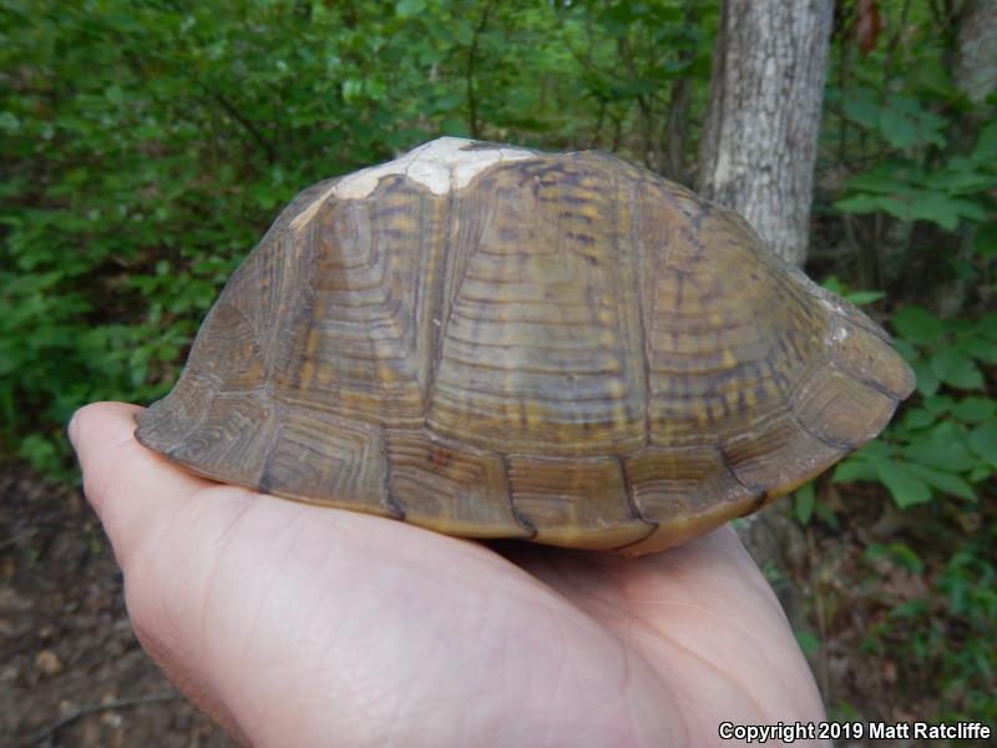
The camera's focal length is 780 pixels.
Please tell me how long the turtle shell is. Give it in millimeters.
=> 124
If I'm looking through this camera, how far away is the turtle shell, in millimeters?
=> 129
